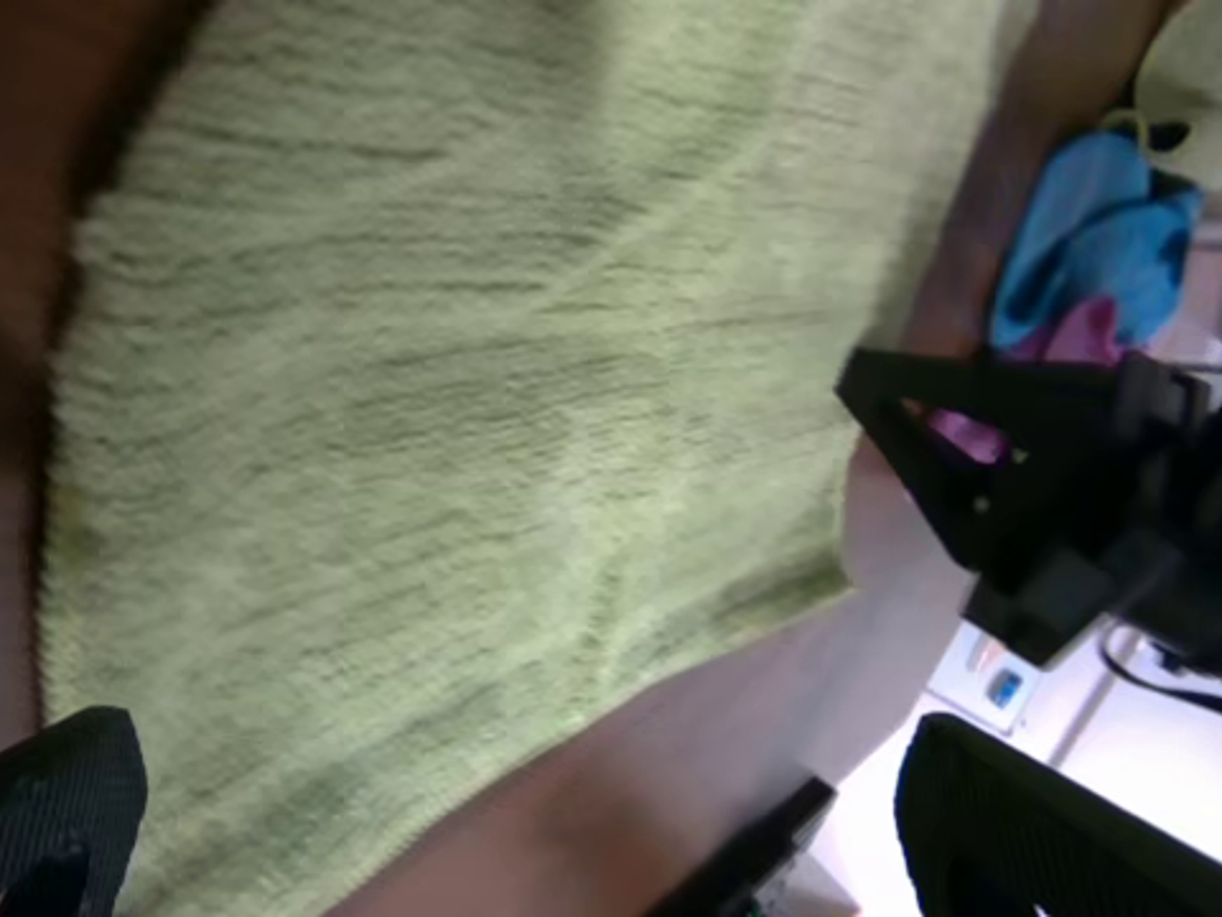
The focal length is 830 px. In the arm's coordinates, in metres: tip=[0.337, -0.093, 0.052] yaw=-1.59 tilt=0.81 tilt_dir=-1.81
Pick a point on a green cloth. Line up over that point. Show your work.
Green cloth: at (502, 240)
Going straight down, the gripper lands at: (223, 509)
Offset right in the image ≈ 0.060 m
Offset up in the image ≈ 0.029 m
Image right, in the arm's axes = (cos(yaw), sin(yaw)) = (cos(-1.59), sin(-1.59)) = (-0.019, -1.000)
Image up, in the arm's axes = (-sin(yaw), cos(yaw)) = (1.000, -0.019)
Move = offset right * image right + offset up * image up = 0.060 * (-0.019, -1.000) + 0.029 * (1.000, -0.019) = (0.028, -0.061) m
Target = tip + move = (0.337, -0.093) + (0.028, -0.061) = (0.365, -0.154) m
Length of the move = sqrt(0.028^2 + (-0.061)^2) = 0.067 m
Lined up before moving (within 0.02 m)? 0.067 >= 0.02, so no
